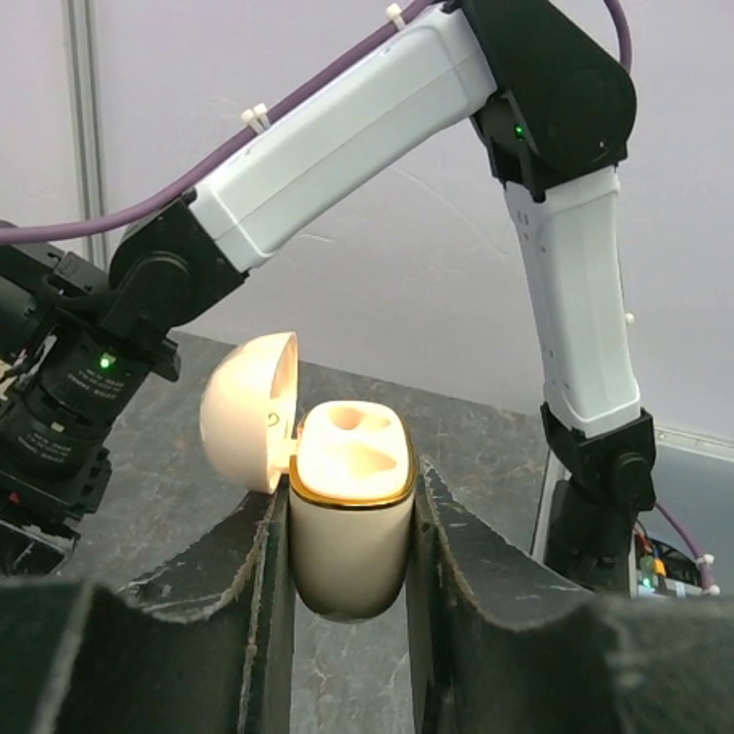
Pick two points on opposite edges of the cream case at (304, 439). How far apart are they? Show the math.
Actual span ≈ 5.1 cm
Opposite edges: (241, 346), (401, 583)
Apparent span = √((401 − 241)² + (583 − 346)²) = 286 px
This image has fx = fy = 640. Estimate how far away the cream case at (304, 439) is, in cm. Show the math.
Depth = focal length × actual span ÷ apparent span = 640 × 5.1 ÷ 286 = 11.4 cm
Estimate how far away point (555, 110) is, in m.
0.344
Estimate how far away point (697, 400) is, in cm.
77.6
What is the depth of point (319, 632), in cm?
45.7
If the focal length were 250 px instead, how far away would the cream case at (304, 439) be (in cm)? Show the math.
Depth = focal length × actual span ÷ apparent span = 250 × 5.1 ÷ 286 = 4.5 cm
